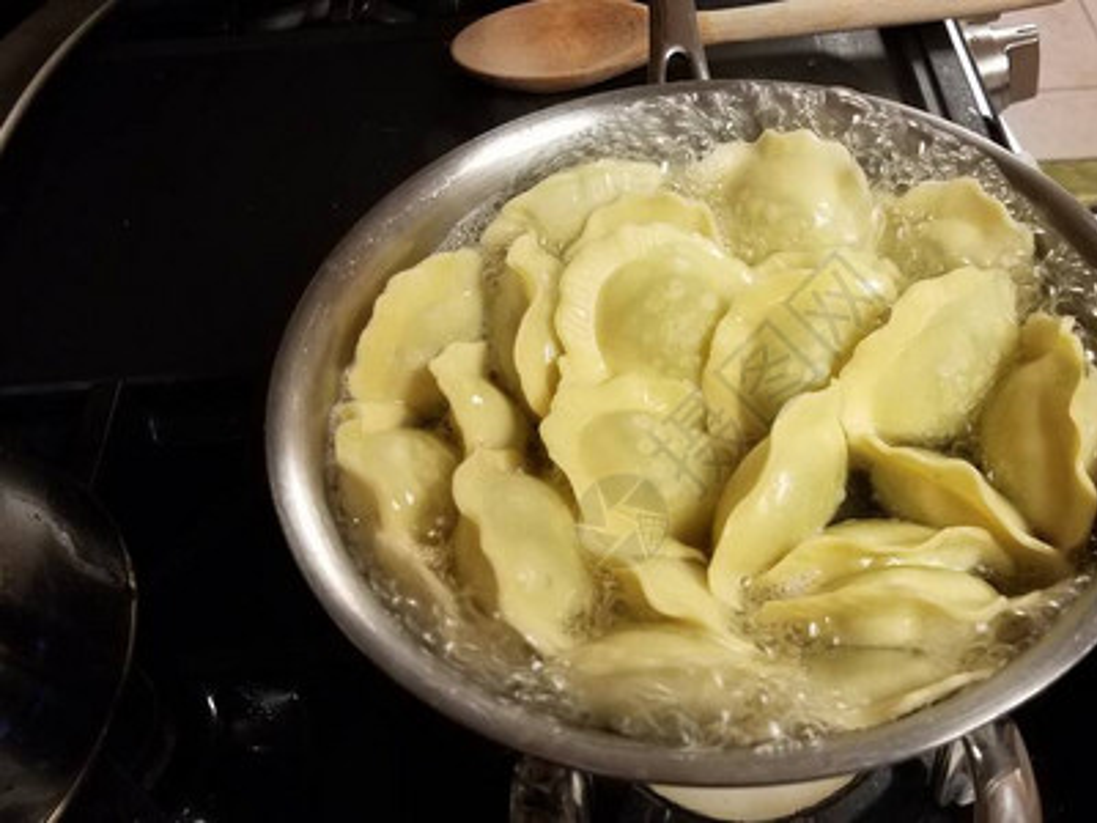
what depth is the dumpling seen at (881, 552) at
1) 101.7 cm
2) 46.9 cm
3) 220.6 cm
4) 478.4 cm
2
